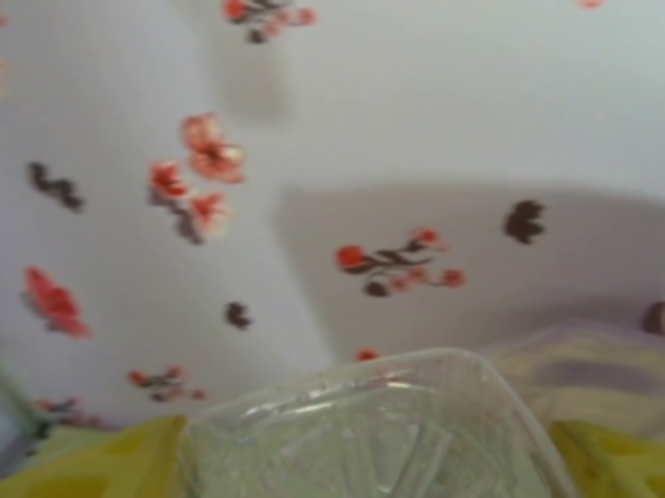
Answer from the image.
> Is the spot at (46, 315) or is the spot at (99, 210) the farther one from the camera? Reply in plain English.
The spot at (46, 315) is deeper.
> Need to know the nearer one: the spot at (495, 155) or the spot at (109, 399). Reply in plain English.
The spot at (495, 155) is the nearer one.
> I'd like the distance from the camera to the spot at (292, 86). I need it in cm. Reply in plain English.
Estimated at 43.0 cm.
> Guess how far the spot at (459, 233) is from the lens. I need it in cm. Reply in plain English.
It's about 46.0 cm away.
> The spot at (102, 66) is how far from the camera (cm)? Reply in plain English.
47.6 cm, roughly.
